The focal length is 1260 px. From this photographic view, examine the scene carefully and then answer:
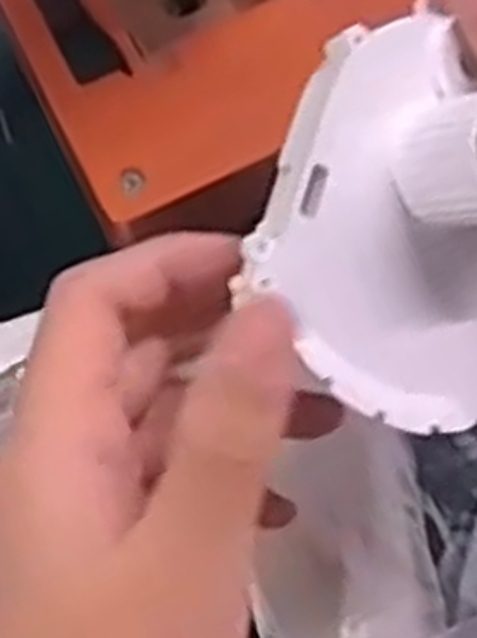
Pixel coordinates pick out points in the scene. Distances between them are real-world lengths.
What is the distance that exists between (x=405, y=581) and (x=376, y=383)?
10.3 cm

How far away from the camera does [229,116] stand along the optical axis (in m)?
0.34

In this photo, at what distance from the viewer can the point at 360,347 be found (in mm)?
260

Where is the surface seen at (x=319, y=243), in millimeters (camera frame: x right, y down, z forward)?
(16, -15, 256)

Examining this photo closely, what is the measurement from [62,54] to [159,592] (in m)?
0.18

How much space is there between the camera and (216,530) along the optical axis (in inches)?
9.27

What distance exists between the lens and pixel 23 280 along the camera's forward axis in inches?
15.46

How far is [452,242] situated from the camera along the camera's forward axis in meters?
0.27

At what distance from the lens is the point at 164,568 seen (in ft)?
0.77

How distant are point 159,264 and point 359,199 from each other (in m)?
0.04

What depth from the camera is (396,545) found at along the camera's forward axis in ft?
1.15

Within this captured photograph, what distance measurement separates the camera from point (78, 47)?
0.36m

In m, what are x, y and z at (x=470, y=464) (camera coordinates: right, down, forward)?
(0.070, 0.043, 0.384)

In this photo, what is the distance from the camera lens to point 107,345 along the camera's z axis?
25.7cm

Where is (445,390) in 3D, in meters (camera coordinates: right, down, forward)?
(0.044, 0.015, 0.271)
